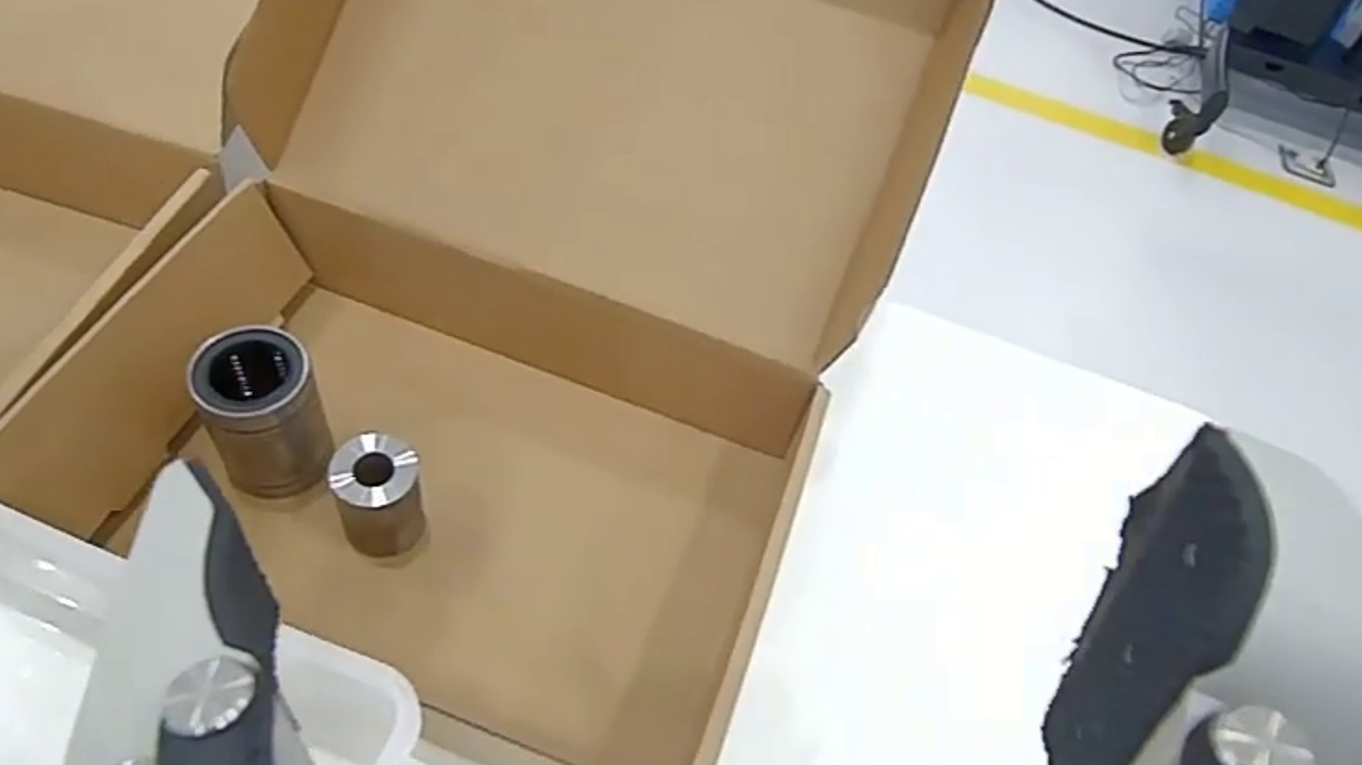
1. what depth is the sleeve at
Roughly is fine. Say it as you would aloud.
three hundred seventy-six millimetres
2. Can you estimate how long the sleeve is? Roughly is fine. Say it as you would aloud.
eighty-four millimetres
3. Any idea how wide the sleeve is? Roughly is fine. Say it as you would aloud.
forty-nine millimetres
